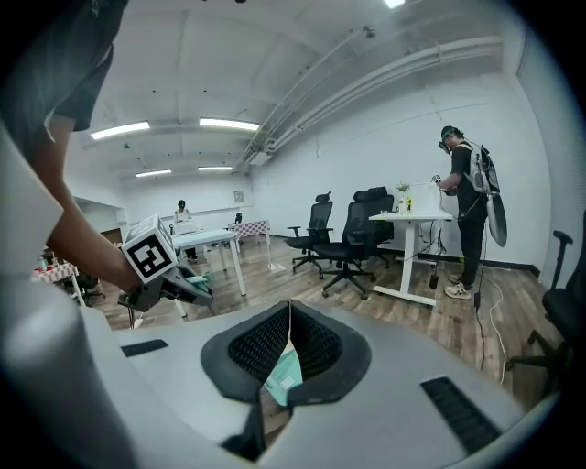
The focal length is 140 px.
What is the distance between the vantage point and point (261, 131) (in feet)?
10.50

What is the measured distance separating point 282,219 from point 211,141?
3.30 m

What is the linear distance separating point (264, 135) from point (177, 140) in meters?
2.53

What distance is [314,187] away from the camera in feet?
10.29

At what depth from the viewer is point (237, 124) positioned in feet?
7.22

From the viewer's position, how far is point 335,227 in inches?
113.07

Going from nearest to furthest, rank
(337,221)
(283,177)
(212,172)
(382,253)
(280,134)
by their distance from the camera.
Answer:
1. (382,253)
2. (337,221)
3. (280,134)
4. (283,177)
5. (212,172)

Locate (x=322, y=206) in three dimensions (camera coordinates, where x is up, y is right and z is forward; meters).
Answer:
(0.401, 0.476, 2.086)

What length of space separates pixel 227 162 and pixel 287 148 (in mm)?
2314

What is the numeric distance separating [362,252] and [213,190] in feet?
18.91

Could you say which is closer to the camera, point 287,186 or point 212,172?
point 287,186

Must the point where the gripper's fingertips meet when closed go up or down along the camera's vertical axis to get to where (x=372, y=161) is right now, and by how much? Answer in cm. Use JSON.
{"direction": "up", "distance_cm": 123.3}

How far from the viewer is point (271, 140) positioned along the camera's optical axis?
3299 millimetres

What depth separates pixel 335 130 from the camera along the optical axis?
236.3 cm

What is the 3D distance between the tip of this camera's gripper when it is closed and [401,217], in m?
1.06

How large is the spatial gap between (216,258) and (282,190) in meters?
2.70

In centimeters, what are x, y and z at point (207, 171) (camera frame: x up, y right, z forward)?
(243.7, -338.4, 478.8)

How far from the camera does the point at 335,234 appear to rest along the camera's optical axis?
290.9 centimetres

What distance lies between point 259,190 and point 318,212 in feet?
13.27

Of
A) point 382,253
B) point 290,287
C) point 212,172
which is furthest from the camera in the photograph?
point 212,172

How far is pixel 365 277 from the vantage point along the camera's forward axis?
1497mm

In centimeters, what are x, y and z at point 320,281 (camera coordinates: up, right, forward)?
(-58.8, 33.6, 158.5)

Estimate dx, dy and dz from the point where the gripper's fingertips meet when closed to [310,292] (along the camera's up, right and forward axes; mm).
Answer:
(-586, 208, 1287)

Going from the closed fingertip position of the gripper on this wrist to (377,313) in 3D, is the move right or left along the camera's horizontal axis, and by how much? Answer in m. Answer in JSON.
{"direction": "right", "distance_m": 0.695}

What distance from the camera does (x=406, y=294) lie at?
91.8cm

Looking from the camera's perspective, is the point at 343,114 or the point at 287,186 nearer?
the point at 343,114

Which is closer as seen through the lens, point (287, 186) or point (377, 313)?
point (377, 313)
